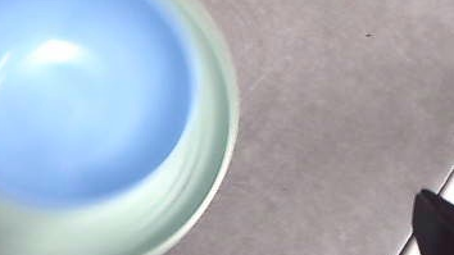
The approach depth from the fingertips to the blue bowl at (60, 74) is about 0.196 m.
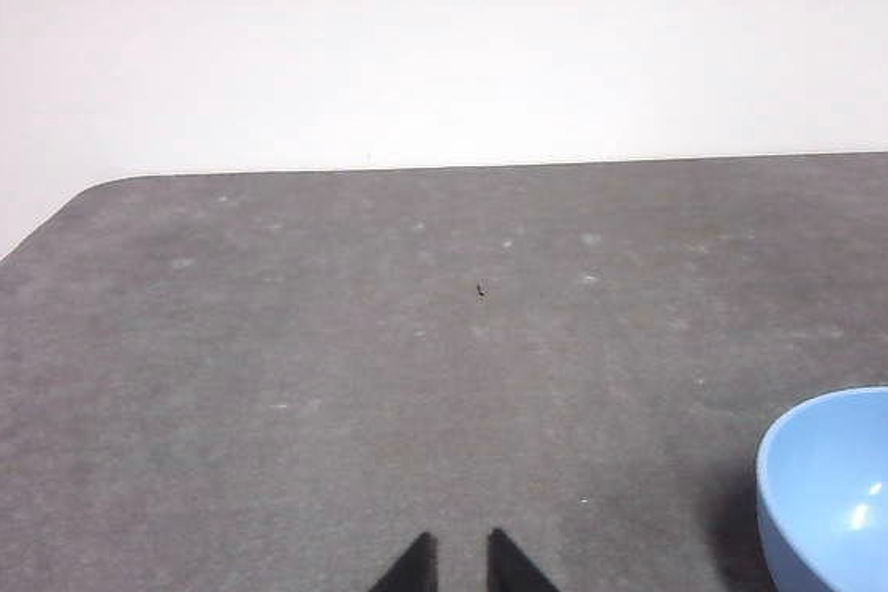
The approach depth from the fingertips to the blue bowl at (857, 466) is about 0.148 m.
